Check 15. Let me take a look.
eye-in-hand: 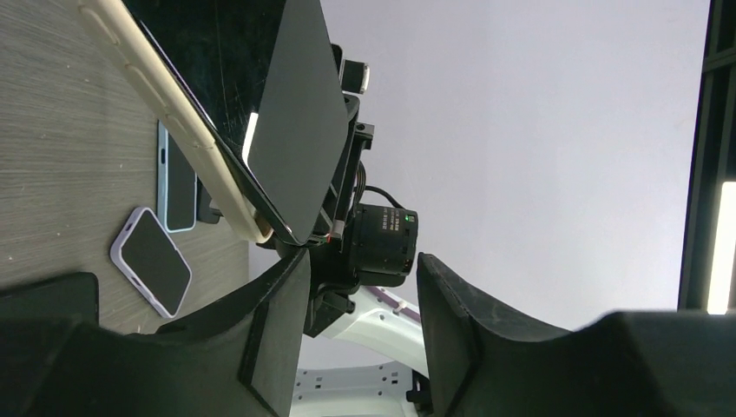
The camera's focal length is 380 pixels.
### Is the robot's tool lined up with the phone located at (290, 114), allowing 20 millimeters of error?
No.

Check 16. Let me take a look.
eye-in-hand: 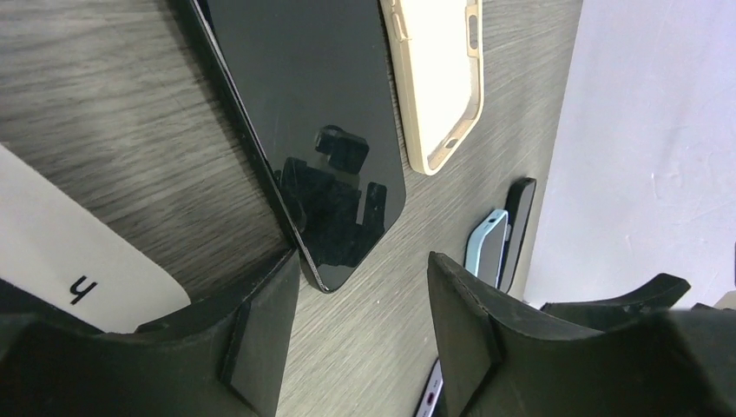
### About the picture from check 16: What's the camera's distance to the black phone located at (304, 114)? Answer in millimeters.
123

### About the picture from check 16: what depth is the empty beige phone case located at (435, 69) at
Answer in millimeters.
183

